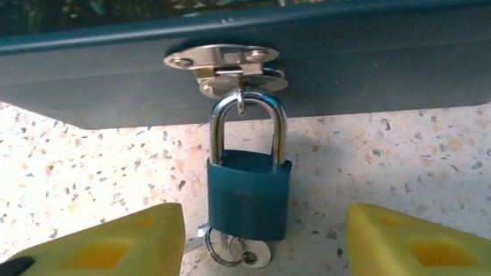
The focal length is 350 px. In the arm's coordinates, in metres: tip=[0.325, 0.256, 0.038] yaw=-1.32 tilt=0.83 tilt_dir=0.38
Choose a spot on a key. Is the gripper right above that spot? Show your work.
Key: pixel (250, 260)
Going straight down, the gripper lands at: (264, 220)
Offset right in the image ~ -0.009 m
Offset up in the image ~ -0.012 m
Image right, in the arm's axes = (cos(yaw), sin(yaw)) = (cos(-1.32), sin(-1.32)) = (0.248, -0.969)
Image up, in the arm's axes = (-sin(yaw), cos(yaw)) = (0.969, 0.248)
Move = offset right * image right + offset up * image up = -0.009 * (0.248, -0.969) + (-0.012) * (0.969, 0.248) = (-0.014, 0.006) m
Goal = tip + move = (0.325, 0.256) + (-0.014, 0.006) = (0.311, 0.262) m
Length of the move = sqrt((-0.014)**2 + 0.006**2) = 0.015 m
Lined up (within 0.02 m)? 0.015 < 0.02, so yes
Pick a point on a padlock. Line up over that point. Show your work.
Padlock: pixel (250, 195)
Going straight down, the gripper lands at: (264, 220)
Offset right in the image ~ -0.004 m
Offset up in the image ~ 0.006 m
Image right, in the arm's axes = (cos(yaw), sin(yaw)) = (cos(-1.32), sin(-1.32)) = (0.248, -0.969)
Image up, in the arm's axes = (-sin(yaw), cos(yaw)) = (0.969, 0.248)
Move = offset right * image right + offset up * image up = -0.004 * (0.248, -0.969) + 0.006 * (0.969, 0.248) = (0.005, 0.005) m
Goal = tip + move = (0.325, 0.256) + (0.005, 0.005) = (0.330, 0.261) m
Length of the move = sqrt(0.005**2 + 0.005**2) = 0.007 m
Lined up before the move (within 0.02 m)? 0.007 < 0.02, so yes
